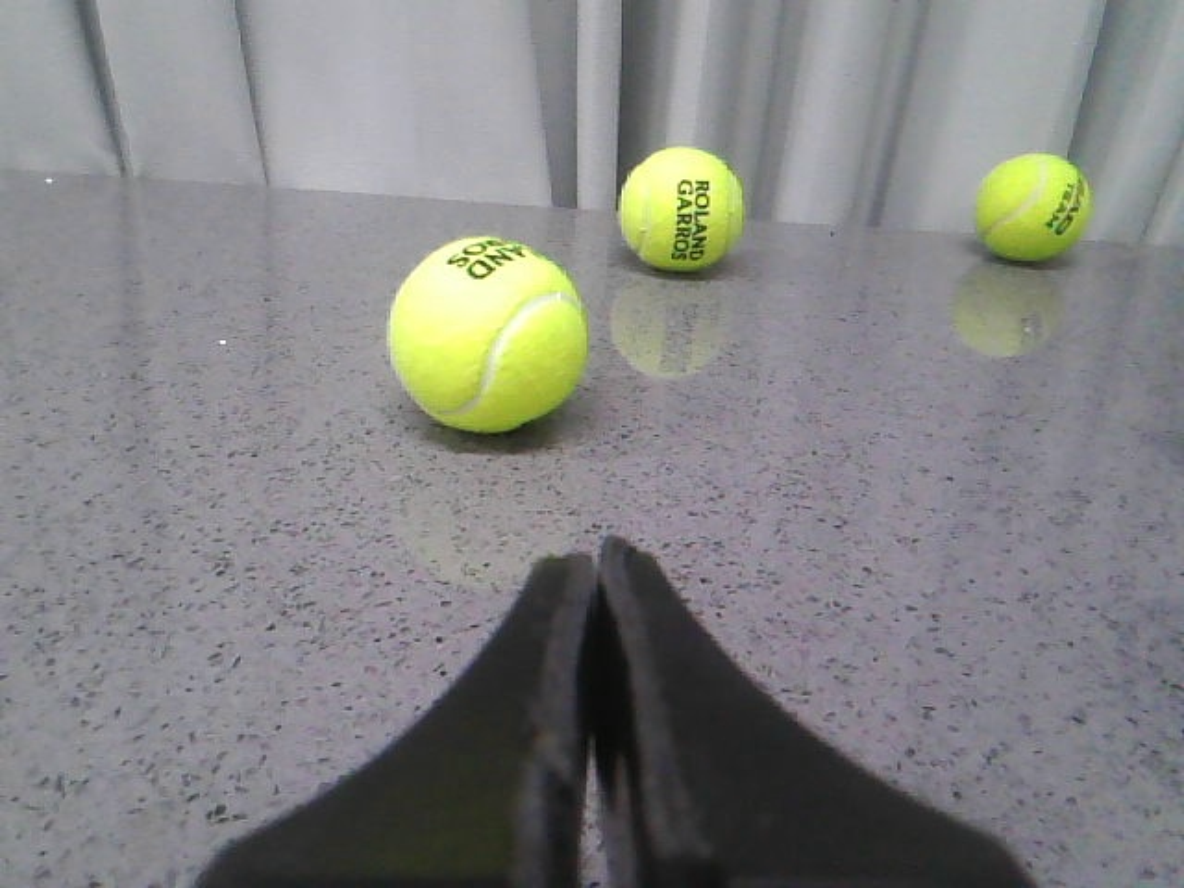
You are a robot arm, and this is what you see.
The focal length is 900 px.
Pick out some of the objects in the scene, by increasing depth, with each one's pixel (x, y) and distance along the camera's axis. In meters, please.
- yellow tennis ball: [487, 333], 0.285 m
- yellow tennis ball: [679, 209], 0.474 m
- yellow tennis ball: [1031, 206], 0.538 m

